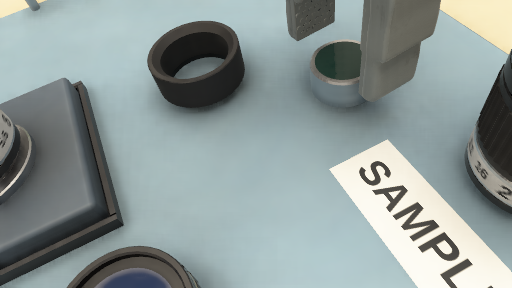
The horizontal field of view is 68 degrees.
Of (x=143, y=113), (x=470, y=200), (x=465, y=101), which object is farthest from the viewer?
(x=143, y=113)

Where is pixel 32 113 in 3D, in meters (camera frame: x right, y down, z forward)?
(-0.136, -0.019, 0.232)

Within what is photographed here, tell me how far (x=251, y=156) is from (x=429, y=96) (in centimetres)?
10.7

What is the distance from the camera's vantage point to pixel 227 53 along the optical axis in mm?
254

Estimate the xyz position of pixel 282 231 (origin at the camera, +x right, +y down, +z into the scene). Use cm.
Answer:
(1.3, 4.2, 18.2)

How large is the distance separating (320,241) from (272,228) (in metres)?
0.024

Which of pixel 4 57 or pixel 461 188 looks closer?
pixel 461 188

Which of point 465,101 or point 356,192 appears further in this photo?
point 465,101

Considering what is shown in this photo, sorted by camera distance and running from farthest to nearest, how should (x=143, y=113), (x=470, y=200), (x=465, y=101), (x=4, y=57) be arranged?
(x=4, y=57) → (x=143, y=113) → (x=465, y=101) → (x=470, y=200)

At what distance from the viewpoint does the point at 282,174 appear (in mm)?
201

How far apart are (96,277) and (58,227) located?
43 mm

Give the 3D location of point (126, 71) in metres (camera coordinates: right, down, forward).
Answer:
(-0.093, -0.052, 0.274)

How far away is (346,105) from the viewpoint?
219 millimetres

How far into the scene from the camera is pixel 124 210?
0.667 ft

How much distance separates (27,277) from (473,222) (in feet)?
0.700

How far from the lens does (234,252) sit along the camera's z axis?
7.08 inches

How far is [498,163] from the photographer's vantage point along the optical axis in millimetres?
154

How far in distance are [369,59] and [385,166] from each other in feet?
0.186

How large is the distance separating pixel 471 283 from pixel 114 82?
24.0 cm

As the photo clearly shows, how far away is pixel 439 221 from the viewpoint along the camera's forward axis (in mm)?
173

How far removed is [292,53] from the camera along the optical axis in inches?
10.11

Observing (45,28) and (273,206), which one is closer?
(273,206)

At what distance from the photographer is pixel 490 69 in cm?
22.1
